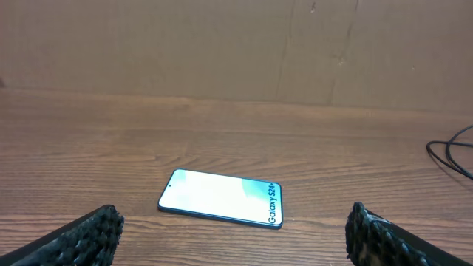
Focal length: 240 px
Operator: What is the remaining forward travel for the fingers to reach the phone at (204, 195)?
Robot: That'd be 0.179 m.
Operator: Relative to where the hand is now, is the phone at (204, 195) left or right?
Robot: From what I can see, left.
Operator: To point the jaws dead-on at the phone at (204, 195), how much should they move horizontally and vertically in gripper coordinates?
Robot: It's 0.043 m to the left and 0.142 m down.
